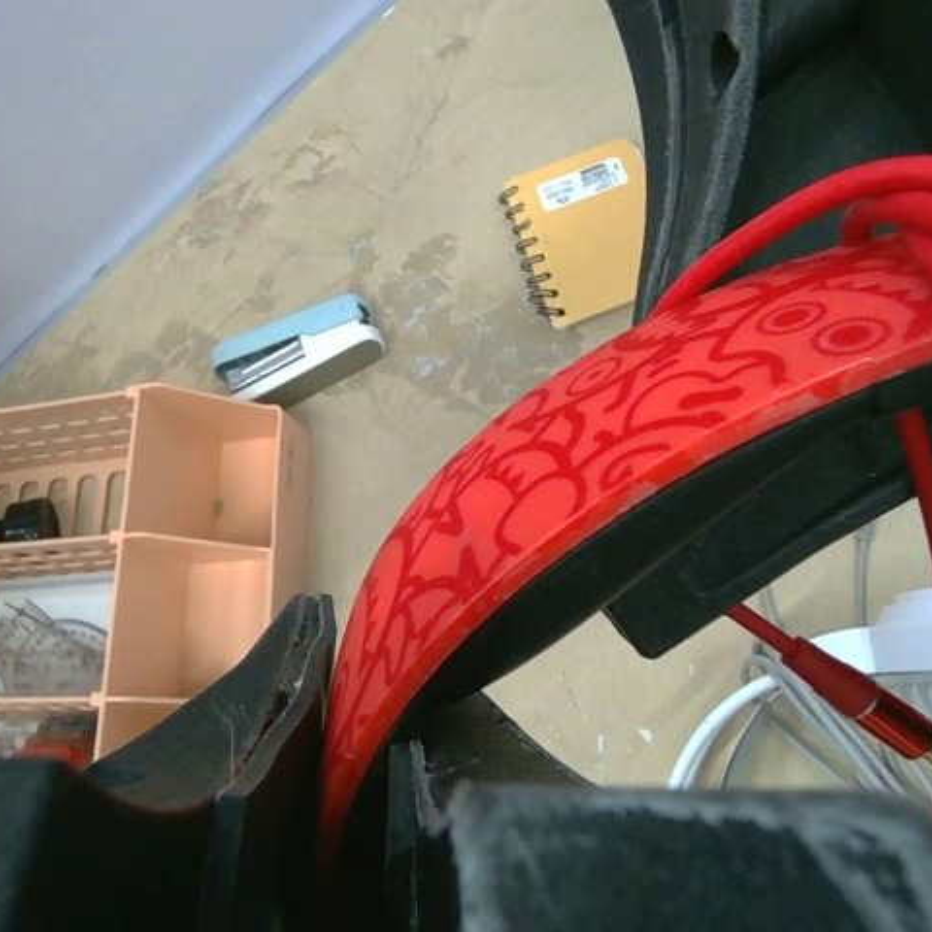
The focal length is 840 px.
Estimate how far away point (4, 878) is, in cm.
3.1
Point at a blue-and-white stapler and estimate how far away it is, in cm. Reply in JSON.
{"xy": [305, 350], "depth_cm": 49.6}
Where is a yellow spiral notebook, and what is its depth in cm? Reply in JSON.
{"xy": [573, 204], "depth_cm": 48.6}
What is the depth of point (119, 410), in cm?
46.9
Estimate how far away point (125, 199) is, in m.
0.605
